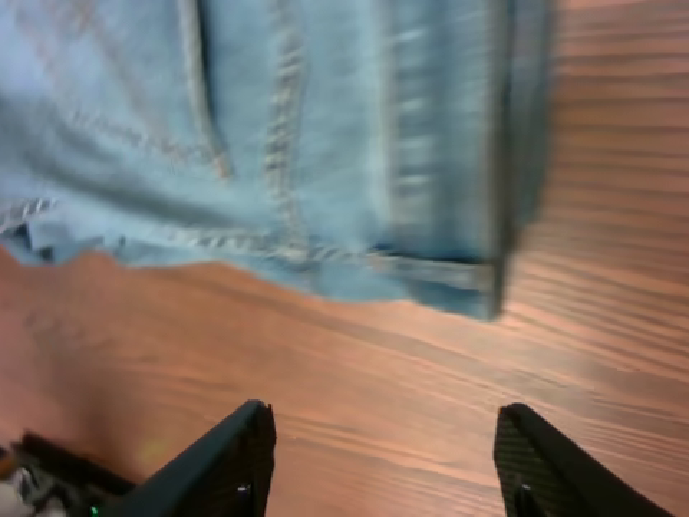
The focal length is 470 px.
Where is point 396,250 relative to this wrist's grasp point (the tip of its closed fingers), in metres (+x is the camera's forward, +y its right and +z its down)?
(0.146, 0.020, -0.039)

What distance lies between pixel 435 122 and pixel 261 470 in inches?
6.43

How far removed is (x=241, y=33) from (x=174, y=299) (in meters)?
0.20

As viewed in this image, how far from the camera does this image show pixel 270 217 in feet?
0.86

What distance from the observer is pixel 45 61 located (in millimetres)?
282

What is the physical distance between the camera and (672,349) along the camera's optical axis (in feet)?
0.69

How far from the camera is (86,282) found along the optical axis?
39.0cm

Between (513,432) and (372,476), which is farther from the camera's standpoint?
(372,476)

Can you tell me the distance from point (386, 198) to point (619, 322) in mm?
128

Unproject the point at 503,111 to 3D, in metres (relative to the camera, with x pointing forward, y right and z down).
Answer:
(0.197, 0.069, -0.064)

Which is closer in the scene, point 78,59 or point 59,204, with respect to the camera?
point 78,59

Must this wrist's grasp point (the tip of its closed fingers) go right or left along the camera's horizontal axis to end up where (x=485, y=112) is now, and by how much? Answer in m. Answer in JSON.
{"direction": "right", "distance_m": 0.054}

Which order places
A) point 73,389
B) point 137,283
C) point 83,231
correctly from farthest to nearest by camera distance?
1. point 73,389
2. point 137,283
3. point 83,231

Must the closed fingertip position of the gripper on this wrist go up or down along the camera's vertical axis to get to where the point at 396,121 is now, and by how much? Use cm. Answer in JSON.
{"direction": "up", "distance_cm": 9.7}

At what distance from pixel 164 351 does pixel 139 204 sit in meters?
0.14

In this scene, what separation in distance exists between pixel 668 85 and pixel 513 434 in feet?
0.53

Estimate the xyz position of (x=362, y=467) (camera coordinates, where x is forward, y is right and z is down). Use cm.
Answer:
(34.5, 1.4, 15.5)

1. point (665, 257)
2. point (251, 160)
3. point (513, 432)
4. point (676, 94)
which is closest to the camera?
point (513, 432)

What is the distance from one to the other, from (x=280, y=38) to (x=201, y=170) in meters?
0.09

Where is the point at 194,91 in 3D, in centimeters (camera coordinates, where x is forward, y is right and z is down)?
(24.5, -7.6, -8.6)

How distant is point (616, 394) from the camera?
23.2 cm

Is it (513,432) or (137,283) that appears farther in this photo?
(137,283)

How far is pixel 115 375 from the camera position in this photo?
43.5 cm

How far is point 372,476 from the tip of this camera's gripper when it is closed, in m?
0.28

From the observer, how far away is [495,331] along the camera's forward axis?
246mm

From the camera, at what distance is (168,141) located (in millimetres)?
266

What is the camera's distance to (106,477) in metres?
0.53
